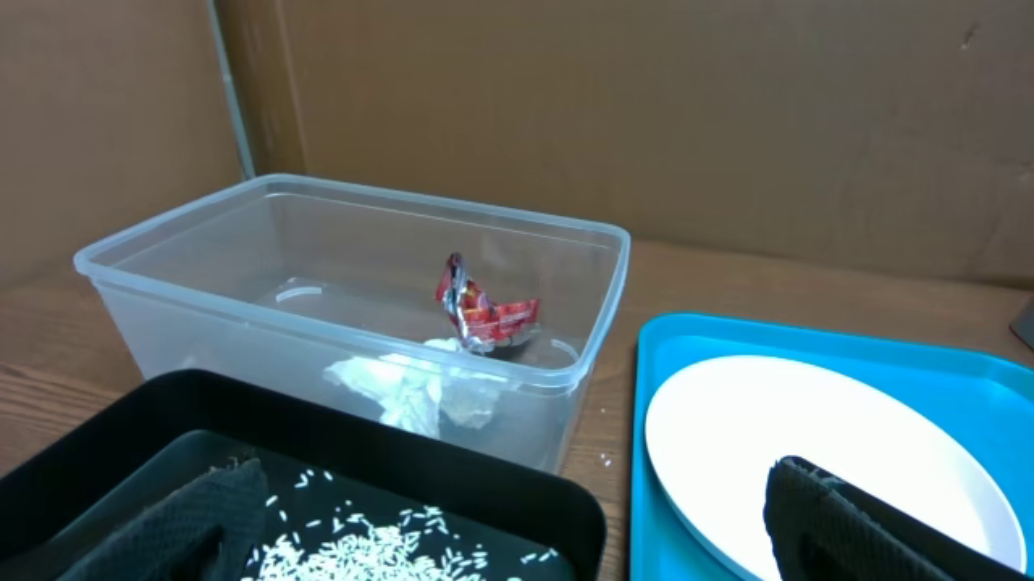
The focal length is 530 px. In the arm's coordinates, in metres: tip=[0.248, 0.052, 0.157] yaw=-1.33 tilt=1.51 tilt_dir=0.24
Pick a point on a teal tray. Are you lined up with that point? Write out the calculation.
Teal tray: pixel (960, 386)
Spot straight below the gripper: below the picture
Offset right in the picture ≈ 0.344 m
Offset up in the picture ≈ 0.241 m
Picture right, in the arm's axes = (cos(yaw), sin(yaw)) = (cos(-1.33), sin(-1.33)) = (0.238, -0.971)
Picture up, in the arm's axes = (-sin(yaw), cos(yaw)) = (0.971, 0.238)
Move = offset right · picture right + offset up · picture up = 0.344 · (0.238, -0.971) + 0.241 · (0.971, 0.238) = (0.316, -0.277) m
New position = tip + move = (0.248, 0.052) + (0.316, -0.277) = (0.564, -0.225) m
Length of the move = √(0.316² + (-0.277)²) = 0.420 m
Lined up (within 0.02 m)? 0.420 ≥ 0.02, so no
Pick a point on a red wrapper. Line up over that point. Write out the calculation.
Red wrapper: pixel (493, 325)
Spot straight below the gripper: below the picture
Offset right in the picture ≈ -0.009 m
Offset up in the picture ≈ 0.223 m
Picture right, in the arm's axes = (cos(yaw), sin(yaw)) = (cos(-1.33), sin(-1.33)) = (0.238, -0.971)
Picture up, in the arm's axes = (-sin(yaw), cos(yaw)) = (0.971, 0.238)
Move = offset right · picture right + offset up · picture up = -0.009 · (0.238, -0.971) + 0.223 · (0.971, 0.238) = (0.214, 0.062) m
New position = tip + move = (0.248, 0.052) + (0.214, 0.062) = (0.462, 0.114) m
Length of the move = √(0.214² + 0.062²) = 0.223 m
Already lined up (within 0.02 m)? 0.223 ≥ 0.02, so no
